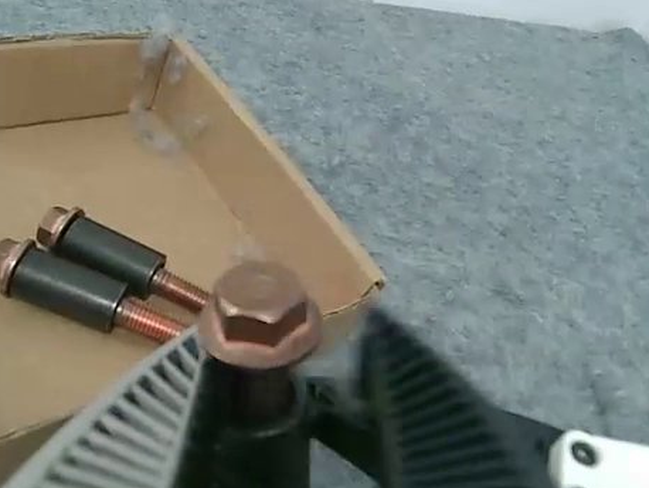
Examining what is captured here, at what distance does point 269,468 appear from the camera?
0.422 feet

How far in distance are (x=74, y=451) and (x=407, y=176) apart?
0.336 metres

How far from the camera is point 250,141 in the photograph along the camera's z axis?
0.980 ft

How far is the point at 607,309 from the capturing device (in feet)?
1.234

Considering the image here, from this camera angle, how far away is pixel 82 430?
0.092 meters

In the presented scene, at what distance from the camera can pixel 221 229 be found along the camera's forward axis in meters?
0.301

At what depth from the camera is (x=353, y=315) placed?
0.855ft

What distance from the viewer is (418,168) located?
415 mm

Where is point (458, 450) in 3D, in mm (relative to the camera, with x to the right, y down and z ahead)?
(19, 29, 91)

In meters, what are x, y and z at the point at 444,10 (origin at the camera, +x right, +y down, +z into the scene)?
(0.116, -0.225, 0.626)

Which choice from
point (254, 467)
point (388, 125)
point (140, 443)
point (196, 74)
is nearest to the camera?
point (140, 443)

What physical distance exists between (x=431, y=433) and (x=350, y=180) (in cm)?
29.2

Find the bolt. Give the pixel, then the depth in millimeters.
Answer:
(261, 311), 112 millimeters

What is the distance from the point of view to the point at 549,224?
419 mm

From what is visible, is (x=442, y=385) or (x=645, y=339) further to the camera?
(x=645, y=339)

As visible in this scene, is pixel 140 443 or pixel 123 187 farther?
pixel 123 187

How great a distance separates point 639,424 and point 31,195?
1.002ft

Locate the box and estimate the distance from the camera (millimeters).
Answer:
[285, 187], 287 millimeters
